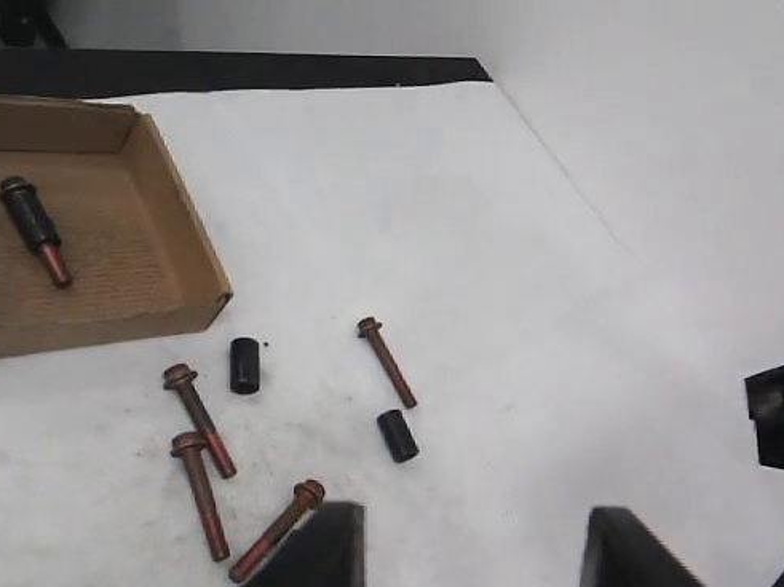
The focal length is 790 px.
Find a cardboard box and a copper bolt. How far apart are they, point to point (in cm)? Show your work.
Cardboard box: pixel (139, 256), depth: about 51.2 cm
Copper bolt: pixel (310, 493), depth: about 47.0 cm
Difference across the image: about 18.8 cm
Depth difference = 51.2 - 47.0 = 4.2 cm
Distance = sqrt(difference across the image^2 + depth difference^2) = sqrt(18.8^2 + 4.2^2) = 19.3 cm
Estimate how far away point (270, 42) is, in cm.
116.1
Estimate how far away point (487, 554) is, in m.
0.535
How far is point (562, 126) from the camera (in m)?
0.865
